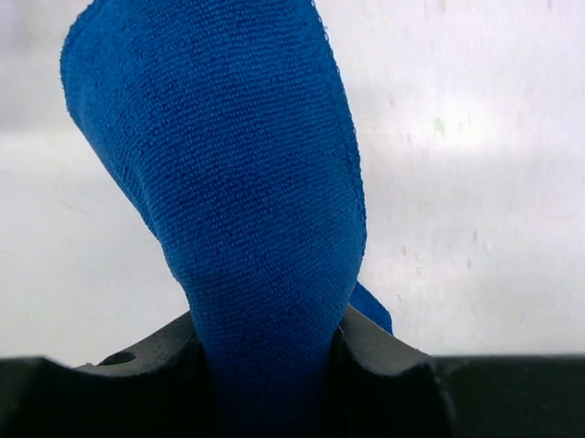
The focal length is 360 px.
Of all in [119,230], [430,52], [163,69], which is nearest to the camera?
[163,69]

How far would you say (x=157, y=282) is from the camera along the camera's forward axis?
22.5 centimetres

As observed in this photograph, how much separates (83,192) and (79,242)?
0.03 m

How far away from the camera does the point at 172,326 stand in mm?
93

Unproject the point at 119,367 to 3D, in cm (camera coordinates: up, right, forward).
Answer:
(-2.5, -3.1, 6.0)

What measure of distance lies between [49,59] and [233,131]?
205mm

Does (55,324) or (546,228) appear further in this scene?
(55,324)

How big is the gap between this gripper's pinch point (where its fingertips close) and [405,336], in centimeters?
11.9

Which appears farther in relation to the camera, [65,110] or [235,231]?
[65,110]

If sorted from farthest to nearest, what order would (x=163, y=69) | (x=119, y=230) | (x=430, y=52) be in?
(x=119, y=230) > (x=430, y=52) > (x=163, y=69)

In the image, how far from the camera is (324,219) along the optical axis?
0.250 ft

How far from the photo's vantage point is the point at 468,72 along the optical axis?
0.645 ft

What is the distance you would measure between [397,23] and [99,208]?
0.21 m

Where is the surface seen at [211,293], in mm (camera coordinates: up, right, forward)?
(-15, -18, 74)

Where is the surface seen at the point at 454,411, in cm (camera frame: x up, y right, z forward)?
(-1.7, 1.4, 3.2)

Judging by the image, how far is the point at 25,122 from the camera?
21.1 centimetres

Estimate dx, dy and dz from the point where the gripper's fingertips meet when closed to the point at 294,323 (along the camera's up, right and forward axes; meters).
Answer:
(0.002, 0.007, -0.070)

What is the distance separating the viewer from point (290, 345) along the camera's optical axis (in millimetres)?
79

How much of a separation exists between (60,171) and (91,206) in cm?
2.8

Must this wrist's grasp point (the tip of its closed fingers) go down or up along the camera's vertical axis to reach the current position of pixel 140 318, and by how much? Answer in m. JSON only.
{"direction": "down", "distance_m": 0.038}

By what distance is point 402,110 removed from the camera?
202 mm

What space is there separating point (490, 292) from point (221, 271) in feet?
0.66

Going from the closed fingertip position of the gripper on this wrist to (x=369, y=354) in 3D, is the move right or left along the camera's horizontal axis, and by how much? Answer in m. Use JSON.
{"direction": "right", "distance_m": 0.023}

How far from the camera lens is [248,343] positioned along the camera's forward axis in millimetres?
78

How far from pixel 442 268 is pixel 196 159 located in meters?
0.19

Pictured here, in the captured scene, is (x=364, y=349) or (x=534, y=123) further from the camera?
(x=534, y=123)

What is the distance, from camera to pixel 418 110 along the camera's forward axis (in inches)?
7.93
